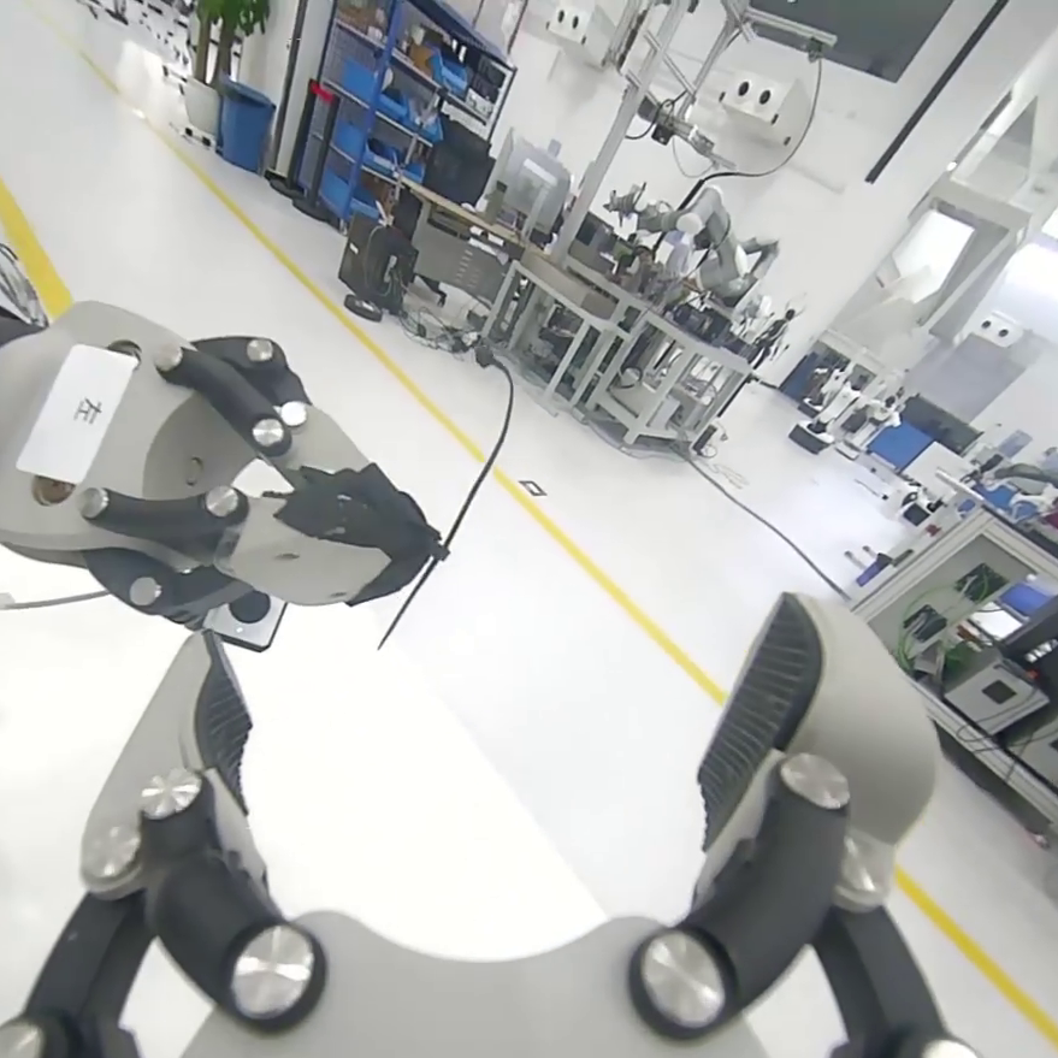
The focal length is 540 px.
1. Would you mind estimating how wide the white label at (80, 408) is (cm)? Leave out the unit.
1.7
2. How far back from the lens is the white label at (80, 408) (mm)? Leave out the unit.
143
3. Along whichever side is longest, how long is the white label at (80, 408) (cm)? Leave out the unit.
3.8
